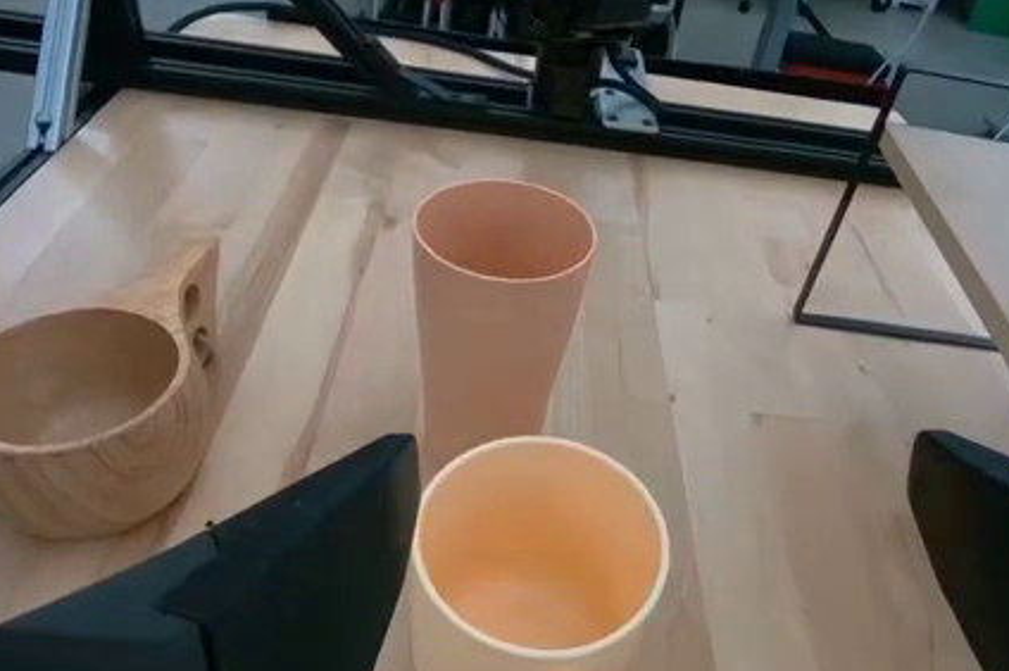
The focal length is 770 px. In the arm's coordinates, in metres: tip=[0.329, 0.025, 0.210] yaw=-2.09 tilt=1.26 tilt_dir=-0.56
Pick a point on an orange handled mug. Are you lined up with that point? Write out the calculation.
Orange handled mug: at (541, 553)
Going straight down, the gripper lands: below the image
Offset right in the image ≈ -0.006 m
Offset up in the image ≈ 0.117 m
Image right, in the arm's axes = (cos(yaw), sin(yaw)) = (cos(-2.09), sin(-2.09)) = (-0.496, -0.868)
Image up, in the arm's axes = (-sin(yaw), cos(yaw)) = (0.868, -0.496)
Move = offset right × image right + offset up × image up = -0.006 × (-0.496, -0.868) + 0.117 × (0.868, -0.496) = (0.105, -0.053) m
New position = tip + move = (0.329, 0.025) + (0.105, -0.053) = (0.434, -0.028) m
Distance to move = √(0.105² + (-0.053)²) = 0.118 m
Lined up (within 0.02 m)? 0.118 ≥ 0.02, so no
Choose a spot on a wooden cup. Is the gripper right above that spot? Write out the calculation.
Wooden cup: at (74, 403)
Going straight down, the gripper lands: below the image
Offset right in the image ≈ -0.224 m
Offset up in the image ≈ 0.178 m
Image right, in the arm's axes = (cos(yaw), sin(yaw)) = (cos(-2.09), sin(-2.09)) = (-0.496, -0.868)
Image up, in the arm's axes = (-sin(yaw), cos(yaw)) = (0.868, -0.496)
Move = offset right × image right + offset up × image up = -0.224 × (-0.496, -0.868) + 0.178 × (0.868, -0.496) = (0.266, 0.106) m
New position = tip + move = (0.329, 0.025) + (0.266, 0.106) = (0.595, 0.131) m
Distance to move = √(0.266² + 0.106²) = 0.286 m
Lined up (within 0.02 m)? 0.286 ≥ 0.02, so no
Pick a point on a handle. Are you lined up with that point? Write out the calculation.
Handle: at (170, 296)
Going straight down, the gripper lands: below the image
Offset right in the image ≈ -0.186 m
Offset up in the image ≈ 0.209 m
Image right, in the arm's axes = (cos(yaw), sin(yaw)) = (cos(-2.09), sin(-2.09)) = (-0.496, -0.868)
Image up, in the arm's axes = (-sin(yaw), cos(yaw)) = (0.868, -0.496)
Move = offset right × image right + offset up × image up = -0.186 × (-0.496, -0.868) + 0.209 × (0.868, -0.496) = (0.274, 0.058) m
New position = tip + move = (0.329, 0.025) + (0.274, 0.058) = (0.603, 0.083) m
Distance to move = √(0.274² + 0.058²) = 0.280 m
Lined up (within 0.02 m)? 0.280 ≥ 0.02, so no
